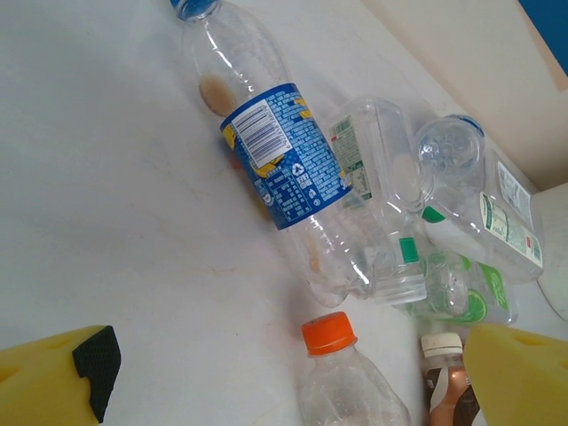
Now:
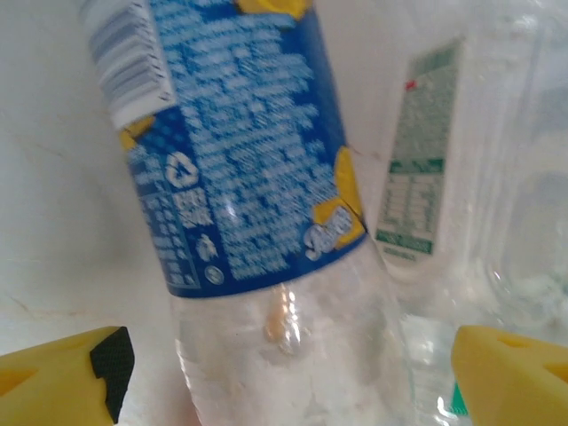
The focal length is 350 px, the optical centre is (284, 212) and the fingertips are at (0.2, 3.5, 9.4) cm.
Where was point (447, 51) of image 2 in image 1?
[346, 122]
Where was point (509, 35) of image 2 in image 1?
[364, 112]
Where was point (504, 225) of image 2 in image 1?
[392, 179]
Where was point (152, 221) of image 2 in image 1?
[283, 195]
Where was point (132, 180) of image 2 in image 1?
[270, 183]
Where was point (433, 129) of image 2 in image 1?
[352, 151]
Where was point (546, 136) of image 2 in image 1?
[392, 143]
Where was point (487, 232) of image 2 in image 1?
[388, 182]
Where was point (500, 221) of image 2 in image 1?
[390, 176]
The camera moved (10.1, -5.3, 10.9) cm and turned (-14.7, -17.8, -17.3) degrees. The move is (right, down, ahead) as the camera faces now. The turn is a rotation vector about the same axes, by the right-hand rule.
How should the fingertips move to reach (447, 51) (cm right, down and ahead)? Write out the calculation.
In image 1: (346, 122)
Lens distortion: small
Without the rotation = (346, 122) rotated by (14.7, 17.8, 17.3) degrees = (530, 46)
Parallax in x = 530 − 447 = 83 px
Pixels from centre = 530 − 284 = 246 px
Depth = (focal length × move right − pixels from centre × move ahead) ÷ parallax = (350 × 10.1 − 246 × 10.9) ÷ 83 = (3535 − 2681.4) ÷ 83 = 853.6 ÷ 83 = 10.3 cm
Right of the camera = (x − centre x) × depth ÷ focal length = (447 − 284) × 10.3 ÷ 350 = 4.8 cm
Down from the camera = (y − centre y) × depth ÷ focal length = (51 − 212) × 10.3 ÷ 350 = -4.7 cm
Offset = (right, down, depth) − fingertips = (4.8, -4.7, 10.3) − (0.2, 3.5, 9.4) = (4.6, -8.2, 0.9) cm
Would closing now pinch that exact spot? no
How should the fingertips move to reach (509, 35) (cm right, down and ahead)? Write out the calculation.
In image 1: (364, 112)
Lens distortion: too large to triangulate
Estimated depth ≈ 10.5 cm
Right of the camera ≈ 6.9 cm
Down from the camera ≈ -5.4 cm
Offset = (right, down, depth) − fingertips = (6.9, -5.4, 10.5) − (0.2, 3.5, 9.4) = (6.7, -8.9, 1.1) cm
Would closing now pinch that exact spot? no
